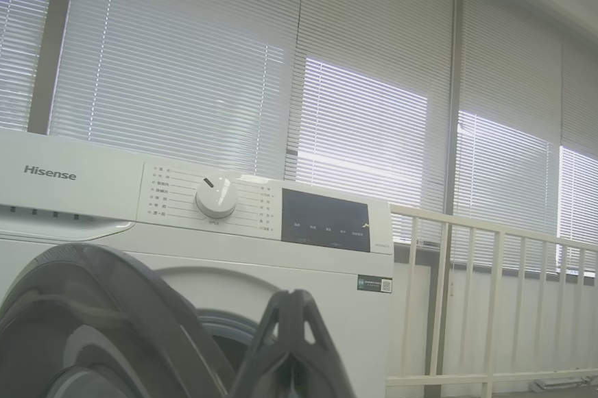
Prompt: Sweeping your eyes across from the right edge, would the white railing at (564, 348) be seen before or after the midpoint?
Response: before

Prompt: To help a person at the camera spot the round control knob at (217, 194), should I tell them it's right or left of the white railing at (564, 348)?
Response: left

